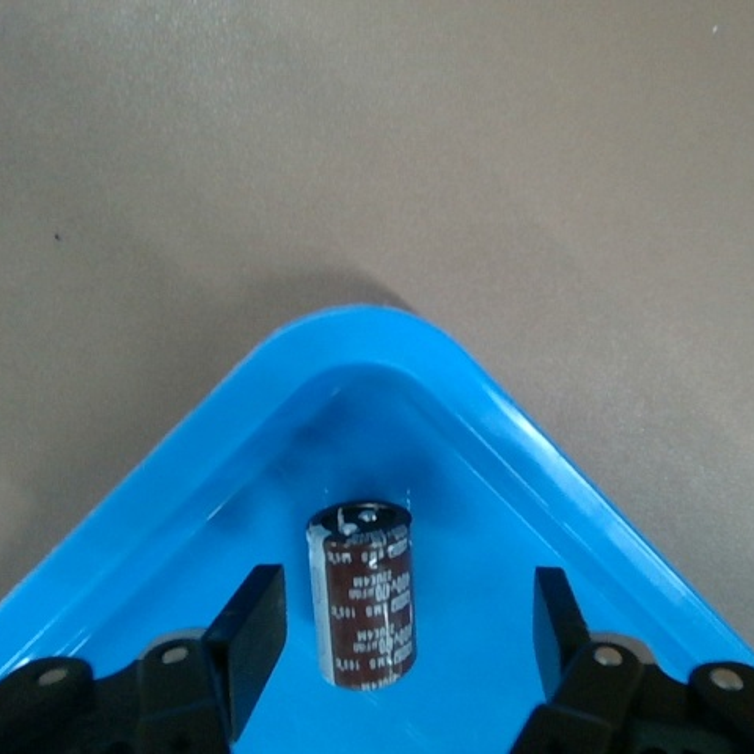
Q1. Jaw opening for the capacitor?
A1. 2.8 cm

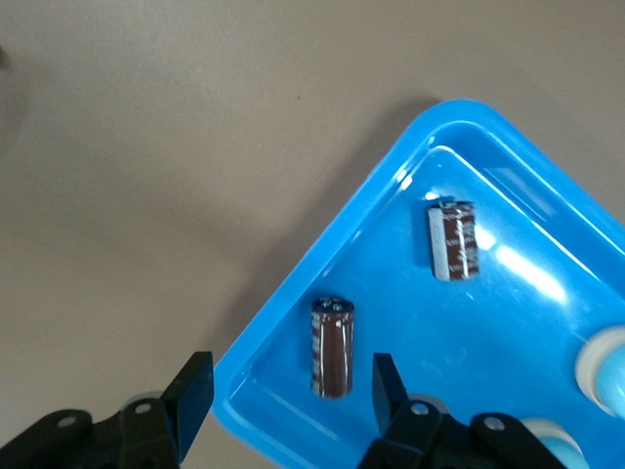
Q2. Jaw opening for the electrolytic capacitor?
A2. 2.7 cm

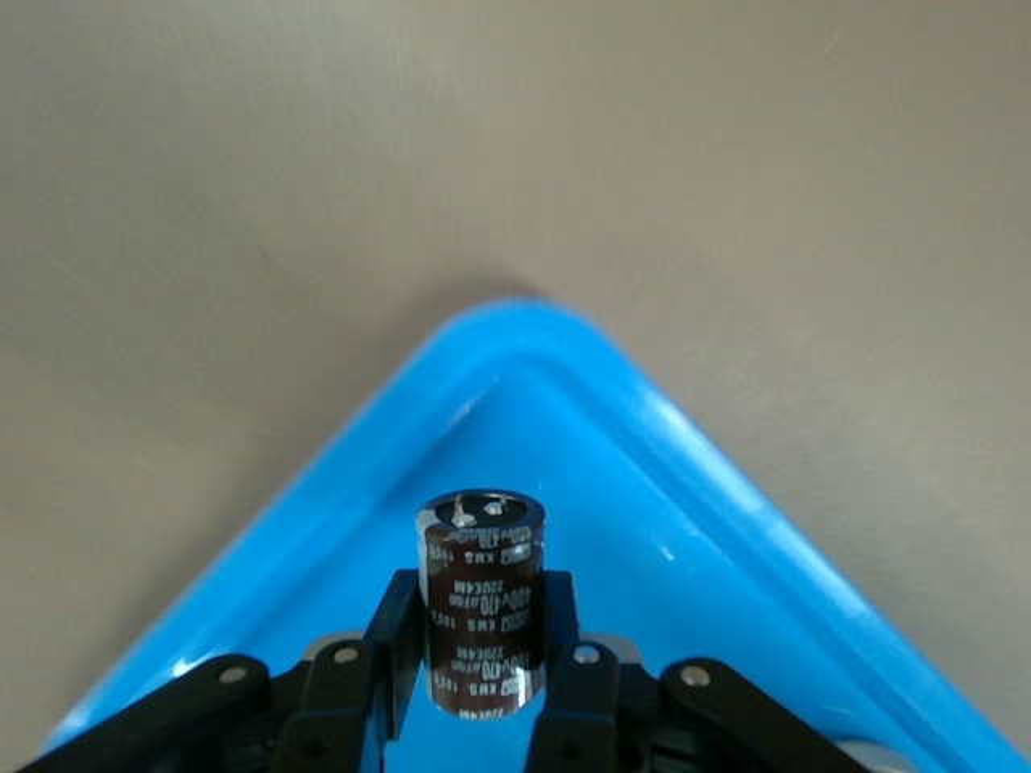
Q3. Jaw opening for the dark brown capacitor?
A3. 2.8 cm

